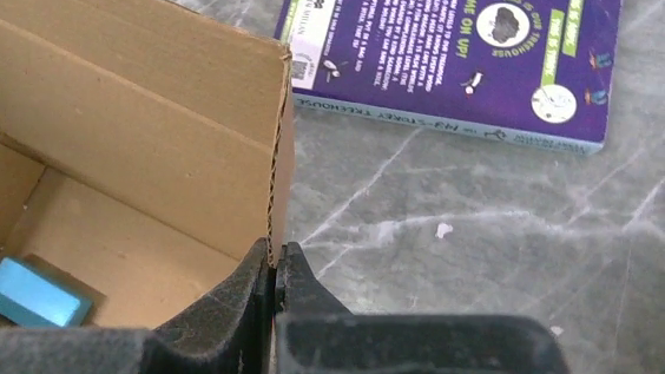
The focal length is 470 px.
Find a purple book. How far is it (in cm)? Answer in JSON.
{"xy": [454, 28], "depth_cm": 27.6}
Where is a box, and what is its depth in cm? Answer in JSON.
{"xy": [131, 168], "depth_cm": 22.7}
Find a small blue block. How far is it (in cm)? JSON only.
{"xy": [24, 296], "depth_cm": 26.4}
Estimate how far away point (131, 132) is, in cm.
19.8
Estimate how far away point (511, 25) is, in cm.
27.1
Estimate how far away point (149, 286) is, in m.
0.272
